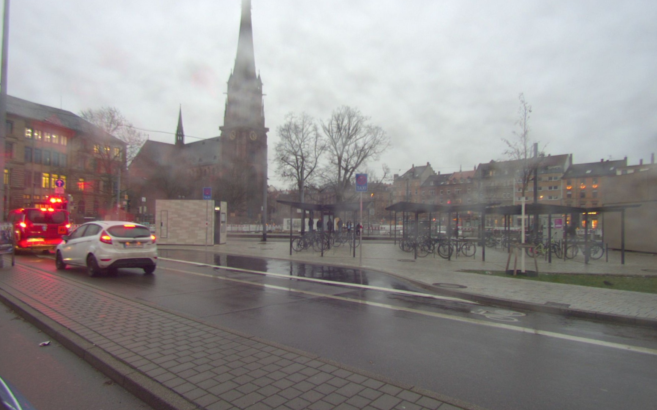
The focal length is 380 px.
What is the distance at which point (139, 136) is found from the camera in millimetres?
67028

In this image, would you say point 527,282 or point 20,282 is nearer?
point 20,282

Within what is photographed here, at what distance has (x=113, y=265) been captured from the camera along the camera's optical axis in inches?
362

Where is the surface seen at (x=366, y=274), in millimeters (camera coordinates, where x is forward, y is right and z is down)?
(11316, 1122, 2022)

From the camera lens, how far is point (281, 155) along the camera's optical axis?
6201 cm

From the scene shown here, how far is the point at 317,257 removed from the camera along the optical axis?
17983mm

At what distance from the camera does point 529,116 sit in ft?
42.4

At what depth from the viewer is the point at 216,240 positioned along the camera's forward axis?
79.7ft

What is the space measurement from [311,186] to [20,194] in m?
52.8

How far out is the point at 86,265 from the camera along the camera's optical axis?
31.8ft

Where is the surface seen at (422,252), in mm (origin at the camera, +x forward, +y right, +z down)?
(18155, 4426, 2181)

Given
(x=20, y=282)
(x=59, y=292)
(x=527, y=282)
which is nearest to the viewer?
(x=59, y=292)

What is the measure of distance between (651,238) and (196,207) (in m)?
26.1

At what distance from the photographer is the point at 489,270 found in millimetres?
14200

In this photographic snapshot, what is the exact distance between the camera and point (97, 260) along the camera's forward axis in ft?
29.7

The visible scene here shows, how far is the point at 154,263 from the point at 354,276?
43.9 feet

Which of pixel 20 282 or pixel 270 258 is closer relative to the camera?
pixel 20 282

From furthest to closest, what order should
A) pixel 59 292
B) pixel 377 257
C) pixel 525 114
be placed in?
pixel 377 257 > pixel 525 114 > pixel 59 292

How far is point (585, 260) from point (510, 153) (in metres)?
8.99

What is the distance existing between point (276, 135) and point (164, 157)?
2513cm

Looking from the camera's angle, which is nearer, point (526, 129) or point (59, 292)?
point (59, 292)

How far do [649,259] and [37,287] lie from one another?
912 inches

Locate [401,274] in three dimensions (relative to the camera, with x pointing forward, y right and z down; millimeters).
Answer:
(10998, 2098, 1959)
